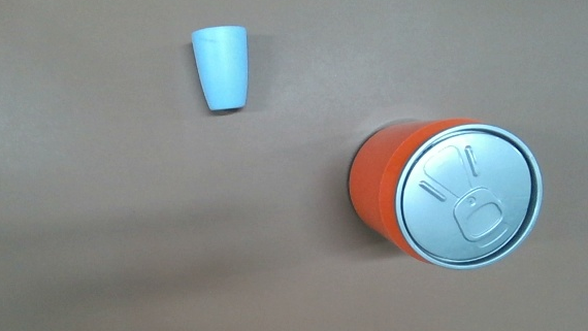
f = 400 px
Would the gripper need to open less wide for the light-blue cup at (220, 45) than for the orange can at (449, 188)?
Yes
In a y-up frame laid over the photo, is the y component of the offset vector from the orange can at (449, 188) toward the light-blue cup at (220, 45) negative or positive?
Positive
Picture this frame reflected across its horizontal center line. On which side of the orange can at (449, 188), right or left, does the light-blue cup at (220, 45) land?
Left
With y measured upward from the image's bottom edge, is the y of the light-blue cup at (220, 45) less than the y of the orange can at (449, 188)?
No
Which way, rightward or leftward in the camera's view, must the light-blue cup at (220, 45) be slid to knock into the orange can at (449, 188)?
Rightward
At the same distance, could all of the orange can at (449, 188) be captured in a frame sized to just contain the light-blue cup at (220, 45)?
No
